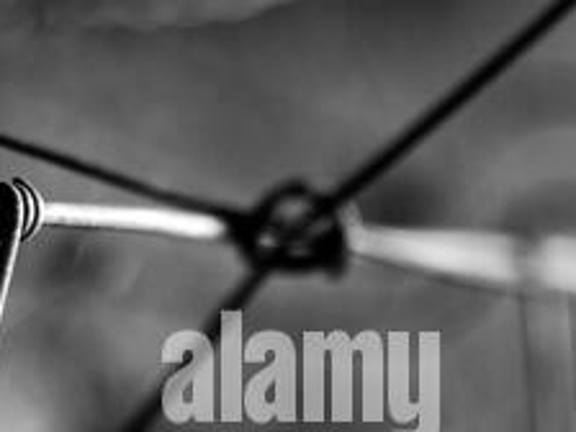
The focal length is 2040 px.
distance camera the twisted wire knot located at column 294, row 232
Around 12.9 inches.

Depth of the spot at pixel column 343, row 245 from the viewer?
That's 12.9 inches.

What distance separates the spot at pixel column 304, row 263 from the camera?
It's about 13.0 inches away.

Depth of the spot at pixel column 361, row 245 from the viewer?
About 13.0 inches from the camera.

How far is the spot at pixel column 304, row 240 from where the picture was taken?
Roughly 13.0 inches.

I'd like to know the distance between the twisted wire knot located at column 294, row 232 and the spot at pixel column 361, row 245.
About 0.4 inches, straight-line.

